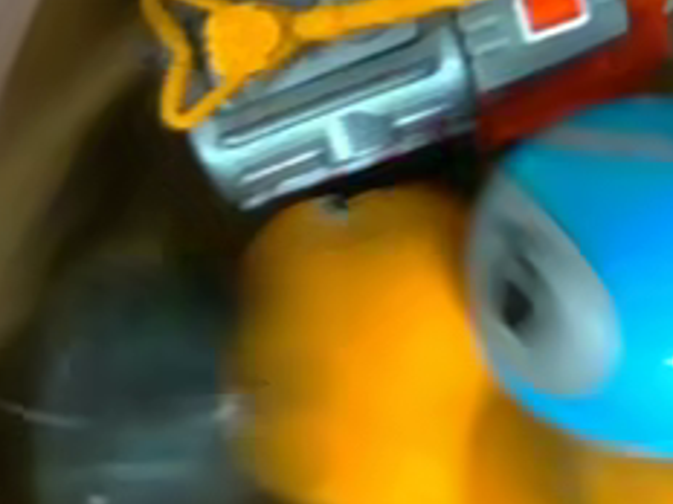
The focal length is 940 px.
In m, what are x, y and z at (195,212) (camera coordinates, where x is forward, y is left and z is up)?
(0.235, 0.035, 0.010)

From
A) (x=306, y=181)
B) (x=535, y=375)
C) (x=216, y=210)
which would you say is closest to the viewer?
(x=535, y=375)

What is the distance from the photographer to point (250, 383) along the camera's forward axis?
0.17 m

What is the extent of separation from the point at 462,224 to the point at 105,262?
101 mm

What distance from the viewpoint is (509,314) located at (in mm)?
148

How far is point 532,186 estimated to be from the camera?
5.76 inches

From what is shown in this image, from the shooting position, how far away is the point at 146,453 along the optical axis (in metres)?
0.19

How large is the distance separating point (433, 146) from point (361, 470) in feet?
0.20

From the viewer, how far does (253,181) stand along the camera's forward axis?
0.563 ft

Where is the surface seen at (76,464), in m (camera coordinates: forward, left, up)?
(0.190, 0.052, -0.043)

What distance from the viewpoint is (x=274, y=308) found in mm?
172

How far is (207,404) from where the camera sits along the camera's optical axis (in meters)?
0.19

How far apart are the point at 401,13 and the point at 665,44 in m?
0.07

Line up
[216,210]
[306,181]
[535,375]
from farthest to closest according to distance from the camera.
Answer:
1. [216,210]
2. [306,181]
3. [535,375]

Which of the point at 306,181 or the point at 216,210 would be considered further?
the point at 216,210

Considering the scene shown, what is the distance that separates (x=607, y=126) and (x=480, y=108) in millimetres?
29

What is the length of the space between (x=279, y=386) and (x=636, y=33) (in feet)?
0.31

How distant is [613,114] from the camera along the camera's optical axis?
0.492ft

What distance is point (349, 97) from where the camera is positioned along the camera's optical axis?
162mm

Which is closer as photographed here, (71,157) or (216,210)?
(71,157)

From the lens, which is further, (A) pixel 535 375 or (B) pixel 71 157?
(B) pixel 71 157

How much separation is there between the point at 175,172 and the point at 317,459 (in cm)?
9.3

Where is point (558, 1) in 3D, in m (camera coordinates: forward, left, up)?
(0.155, -0.037, 0.042)
